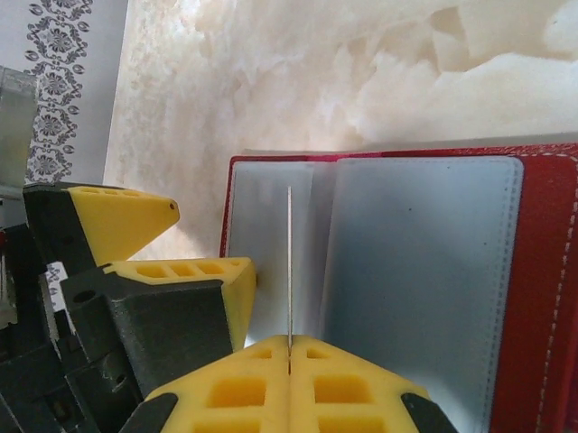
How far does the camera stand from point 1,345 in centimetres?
11.5

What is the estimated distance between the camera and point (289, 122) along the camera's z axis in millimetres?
169

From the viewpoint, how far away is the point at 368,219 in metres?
0.118

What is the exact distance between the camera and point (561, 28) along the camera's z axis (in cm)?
8.5

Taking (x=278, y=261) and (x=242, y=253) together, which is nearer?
(x=278, y=261)

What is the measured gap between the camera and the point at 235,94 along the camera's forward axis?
214 millimetres

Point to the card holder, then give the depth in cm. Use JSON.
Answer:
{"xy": [542, 299], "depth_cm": 8.0}

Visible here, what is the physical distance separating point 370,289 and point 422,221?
28 mm

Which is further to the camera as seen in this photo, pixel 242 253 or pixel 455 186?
pixel 242 253

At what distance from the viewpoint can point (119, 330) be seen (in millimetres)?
108

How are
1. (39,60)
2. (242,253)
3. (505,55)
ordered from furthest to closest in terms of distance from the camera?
(39,60)
(242,253)
(505,55)

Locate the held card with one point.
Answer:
[289, 262]

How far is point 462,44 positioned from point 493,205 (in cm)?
5.1

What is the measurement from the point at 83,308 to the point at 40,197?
11.8 cm

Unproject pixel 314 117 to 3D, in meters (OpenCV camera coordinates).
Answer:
(0.011, -0.045, 0.155)

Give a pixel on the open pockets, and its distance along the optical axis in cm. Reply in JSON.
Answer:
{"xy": [415, 271], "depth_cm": 10.4}

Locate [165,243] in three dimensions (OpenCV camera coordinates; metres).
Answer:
(-0.101, 0.019, 0.291)

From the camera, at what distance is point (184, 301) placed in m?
0.116

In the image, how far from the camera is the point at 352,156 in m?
0.135
